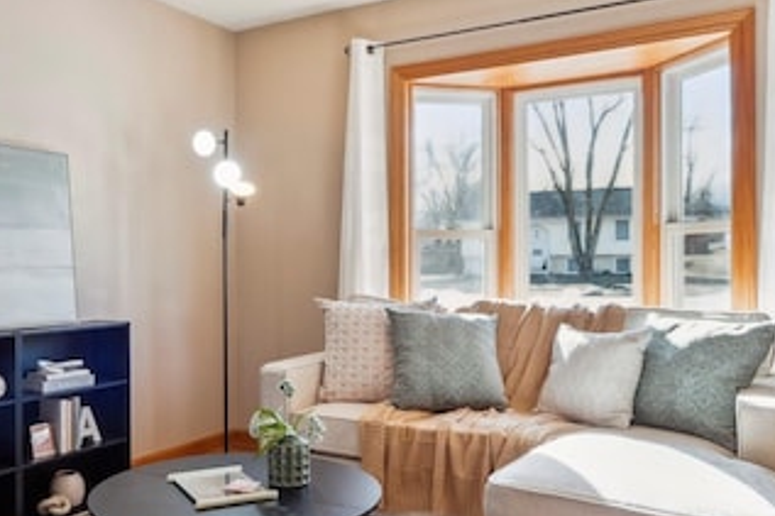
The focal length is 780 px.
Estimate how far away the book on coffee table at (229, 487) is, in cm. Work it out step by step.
Opposite edges: (167, 476), (277, 493)
Actual size ≈ 31.6 cm
Size in the image = √((277 − 167)² + (493 − 476)²) = 111 px
Distance from the camera = focal length × actual size / size in the image = 780 × 31.6 / 111 = 222.1 cm
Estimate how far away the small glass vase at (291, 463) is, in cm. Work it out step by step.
Opposite edges: (288, 435), (288, 490)
Actual size ≈ 15.5 cm
Size in the image = 490 − 435 = 55 px
Distance from the camera = focal length × actual size / size in the image = 780 × 15.5 / 55 = 219.8 cm
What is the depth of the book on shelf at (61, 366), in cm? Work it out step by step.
Opposite edges: (35, 367), (86, 366)
Actual size ≈ 22.5 cm
Size in the image = √((86 − 35)² + (367 − 366)²) = 51 px
Distance from the camera = focal length × actual size / size in the image = 780 × 22.5 / 51 = 344.1 cm
